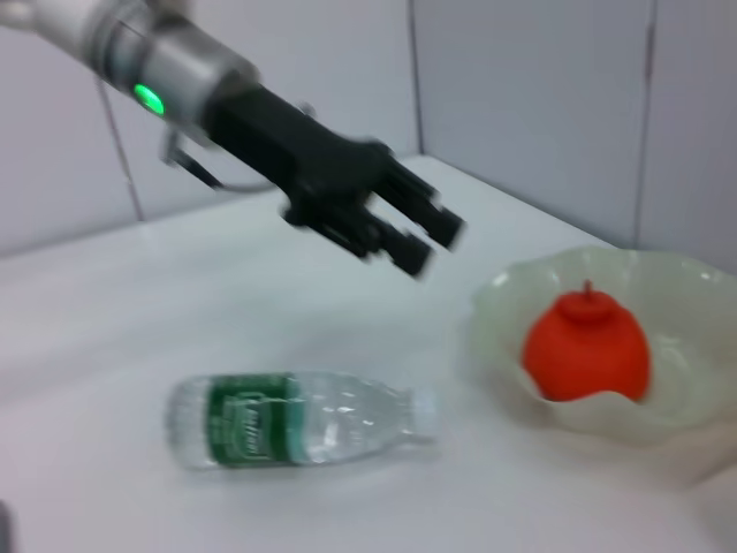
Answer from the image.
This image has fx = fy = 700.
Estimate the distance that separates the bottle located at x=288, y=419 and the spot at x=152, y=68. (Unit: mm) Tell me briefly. About 225 mm, straight-line.
